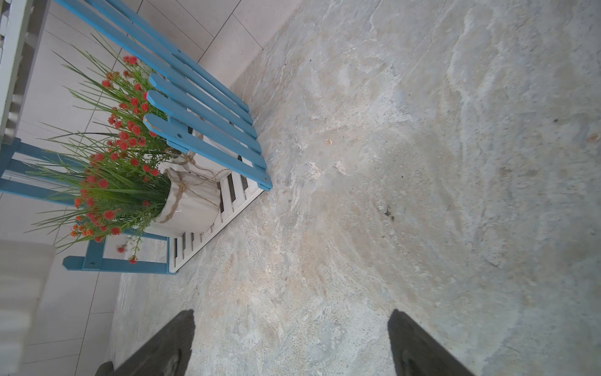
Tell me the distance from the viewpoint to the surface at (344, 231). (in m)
That's 0.232 m.

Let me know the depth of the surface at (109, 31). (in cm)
The depth is 22.8 cm.

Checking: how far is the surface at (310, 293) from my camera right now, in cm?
Maybe 23.3 cm.

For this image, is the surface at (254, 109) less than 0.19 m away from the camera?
no

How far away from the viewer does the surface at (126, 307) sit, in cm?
Depth: 54.5 cm.

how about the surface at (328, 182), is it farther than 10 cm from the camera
yes

